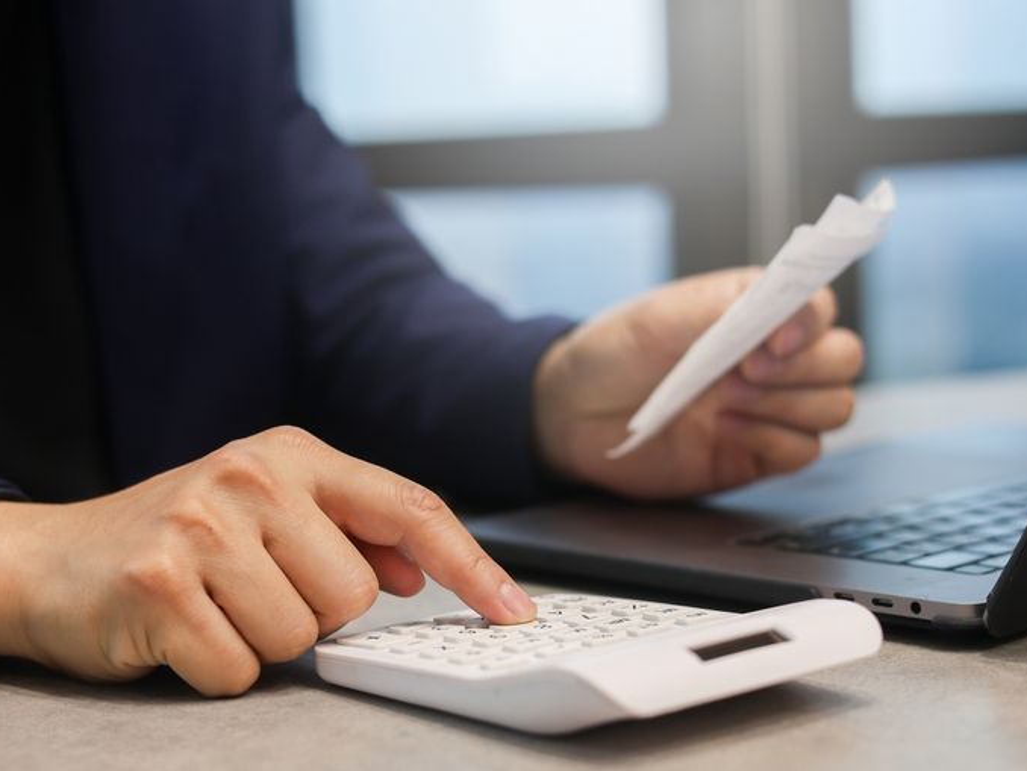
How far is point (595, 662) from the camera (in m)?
0.44
